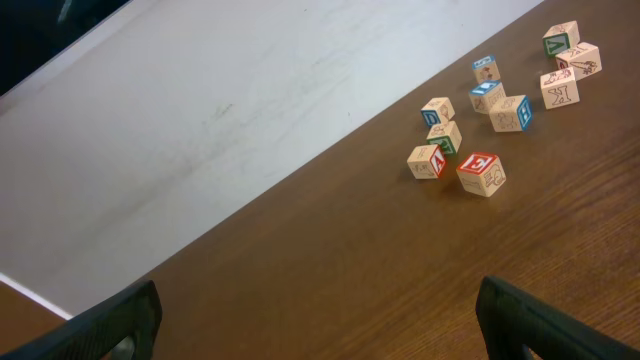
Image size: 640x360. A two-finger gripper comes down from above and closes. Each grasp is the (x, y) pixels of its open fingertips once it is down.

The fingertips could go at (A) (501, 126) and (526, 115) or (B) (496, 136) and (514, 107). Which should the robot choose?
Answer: B

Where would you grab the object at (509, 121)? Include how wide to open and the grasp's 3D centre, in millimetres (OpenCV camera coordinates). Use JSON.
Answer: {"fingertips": [[490, 132], [538, 109]], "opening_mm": 55, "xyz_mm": [226, -70, 378]}

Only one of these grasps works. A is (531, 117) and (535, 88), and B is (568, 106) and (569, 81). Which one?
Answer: B

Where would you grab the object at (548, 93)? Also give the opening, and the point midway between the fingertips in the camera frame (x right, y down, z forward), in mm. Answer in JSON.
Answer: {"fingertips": [[534, 103], [590, 88]], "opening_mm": 52, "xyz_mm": [273, -96, 366]}

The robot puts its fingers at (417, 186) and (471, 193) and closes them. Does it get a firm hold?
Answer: No

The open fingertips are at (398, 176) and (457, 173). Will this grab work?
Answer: Yes

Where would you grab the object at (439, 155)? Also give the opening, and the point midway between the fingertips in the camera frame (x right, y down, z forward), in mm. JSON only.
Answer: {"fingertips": [[406, 169], [456, 165]], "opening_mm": 67, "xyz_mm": [134, -16, 399]}

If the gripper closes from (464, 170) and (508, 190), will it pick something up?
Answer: Yes

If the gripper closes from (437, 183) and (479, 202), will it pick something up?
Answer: No

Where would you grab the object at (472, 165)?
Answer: [[447, 185], [524, 181]]

